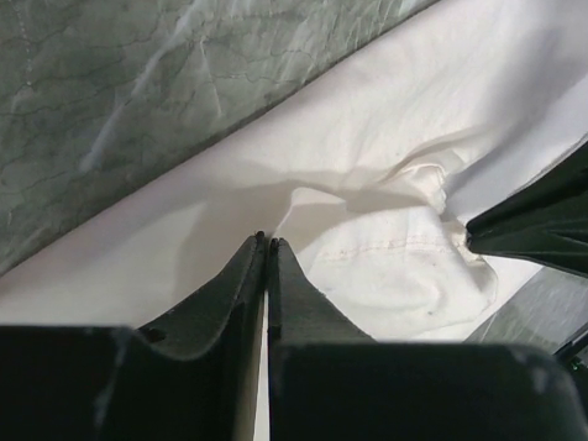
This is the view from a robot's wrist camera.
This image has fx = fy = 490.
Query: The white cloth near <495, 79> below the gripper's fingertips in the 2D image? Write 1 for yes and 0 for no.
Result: 0
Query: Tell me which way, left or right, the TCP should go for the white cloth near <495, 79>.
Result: right
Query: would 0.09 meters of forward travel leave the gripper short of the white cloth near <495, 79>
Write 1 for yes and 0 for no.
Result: 1
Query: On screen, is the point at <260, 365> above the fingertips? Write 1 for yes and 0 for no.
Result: 0
